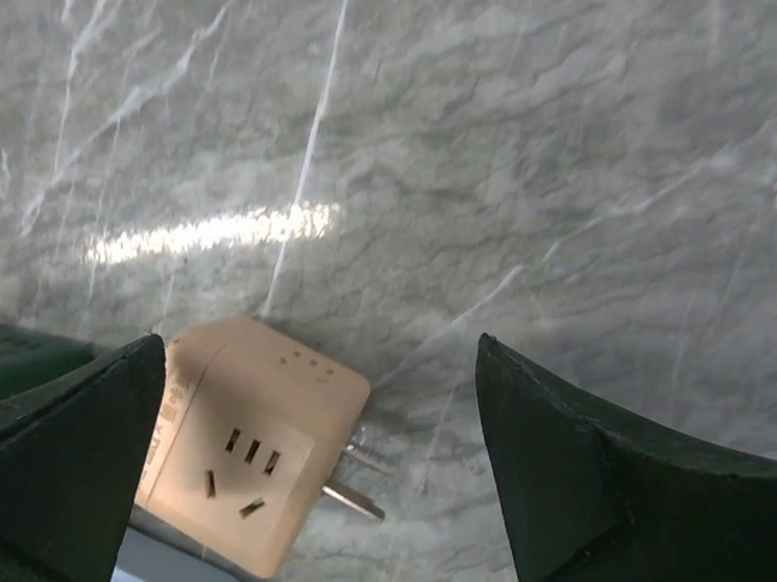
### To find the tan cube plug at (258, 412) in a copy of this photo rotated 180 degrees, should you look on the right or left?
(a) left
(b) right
(b)

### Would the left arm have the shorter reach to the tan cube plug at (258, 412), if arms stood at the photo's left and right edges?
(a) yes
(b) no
(a)

